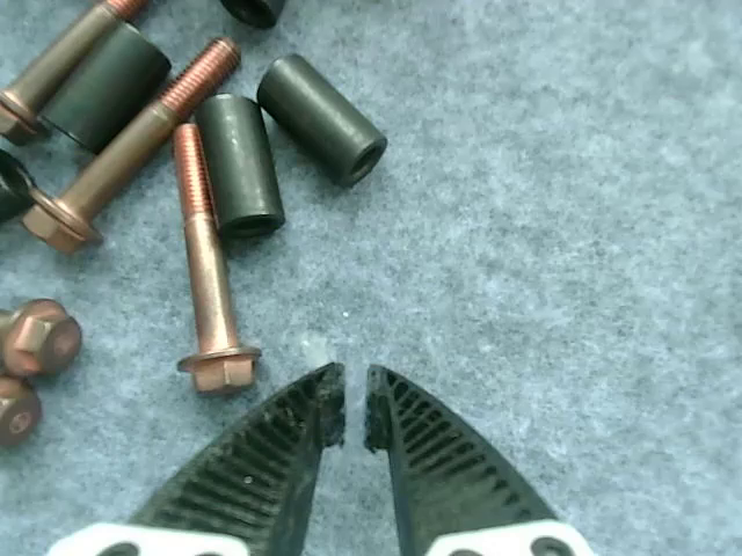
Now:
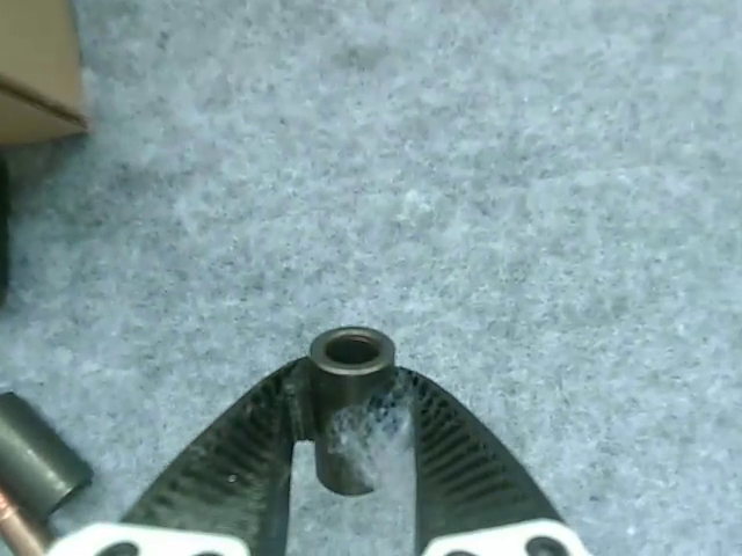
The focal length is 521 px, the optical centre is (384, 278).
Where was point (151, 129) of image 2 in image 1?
out of view
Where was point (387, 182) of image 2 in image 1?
[664, 41]
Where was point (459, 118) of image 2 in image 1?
out of view
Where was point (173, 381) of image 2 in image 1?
[396, 160]
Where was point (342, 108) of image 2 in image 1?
out of view
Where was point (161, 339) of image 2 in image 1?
[399, 118]
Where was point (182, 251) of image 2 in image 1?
[447, 45]
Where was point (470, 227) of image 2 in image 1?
[735, 103]
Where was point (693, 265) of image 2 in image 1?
out of view
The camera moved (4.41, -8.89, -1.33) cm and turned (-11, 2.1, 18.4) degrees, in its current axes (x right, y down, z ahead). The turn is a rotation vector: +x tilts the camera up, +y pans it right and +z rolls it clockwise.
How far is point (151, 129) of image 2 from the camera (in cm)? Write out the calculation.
In image 1: out of view, so can't triangulate
Estimated depth ≈ 14.8 cm
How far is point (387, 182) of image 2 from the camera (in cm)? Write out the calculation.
In image 1: (664, 41)
Lens distortion: small
Corrected for the turn = (664, 41) rotated by (11, -2.1, -18.4) degrees = (560, -173)
Disparity in y = -173 − 182 = -355 px
Pixels from centre = -173 − 278 = -451 px
Depth = (focal length × move down − pixels from centre × move ahead) ÷ disparity = (521 × (-8.89) − (-451) × (-1.33)) ÷ (-355) = (-4631.69 − 599.83) ÷ (-355) = -5231.52 ÷ (-355) = 14.7 cm
